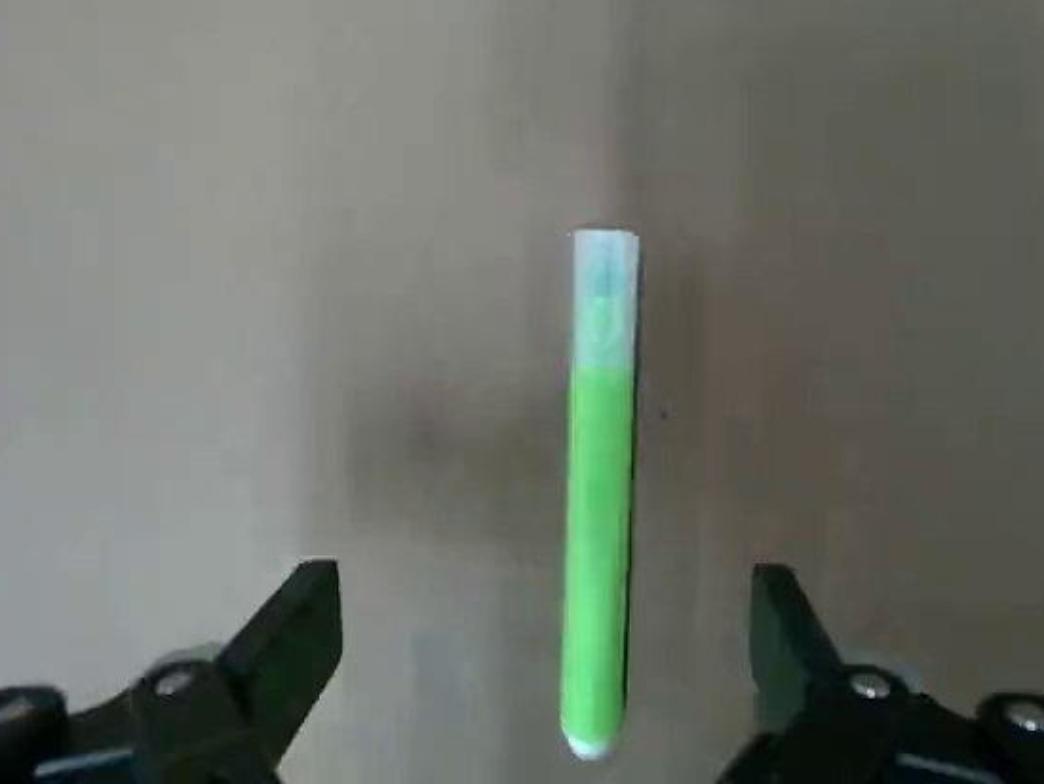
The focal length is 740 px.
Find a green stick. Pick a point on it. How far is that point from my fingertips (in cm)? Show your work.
Where the fingertips would meet: pixel (550, 577), depth ≈ 15.6 cm
Green stick: pixel (605, 252), depth ≈ 17.2 cm
Ahead = object depth - fingertip depth = 17.2 - 15.6 = 1.6 cm
Right of the fingertips ≈ 1.2 cm
Down from the fingertips ≈ -7.1 cm
Distance = sqrt(ahead^2 + right^2 + down^2) = sqrt(1.6^2 + 1.2^2 + (-7.1)^2) = 7.4 cm
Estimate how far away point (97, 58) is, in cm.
18.1
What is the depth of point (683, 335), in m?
0.184
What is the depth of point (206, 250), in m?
0.185
